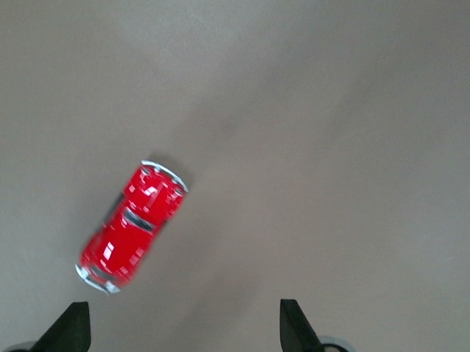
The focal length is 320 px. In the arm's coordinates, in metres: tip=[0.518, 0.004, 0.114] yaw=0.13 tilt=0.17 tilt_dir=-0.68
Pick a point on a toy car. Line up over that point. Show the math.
Toy car: at (153, 194)
Where the gripper would land: (178, 229)
Error right in the image ≈ -0.019 m
Error up in the image ≈ 0.037 m
Image right, in the arm's axes = (cos(yaw), sin(yaw)) = (cos(0.13), sin(0.13)) = (0.992, 0.130)
Image up, in the arm's axes = (-sin(yaw), cos(yaw)) = (-0.130, 0.992)
Move = error right × image right + error up × image up = -0.019 × (0.992, 0.130) + 0.037 × (-0.130, 0.992) = (-0.024, 0.034) m
Goal = tip + move = (0.518, 0.004) + (-0.024, 0.034) = (0.494, 0.038) m
Distance to move = √((-0.024)² + 0.034²) = 0.042 m
Lined up already (within 0.02 m)? 0.042 ≥ 0.02, so no
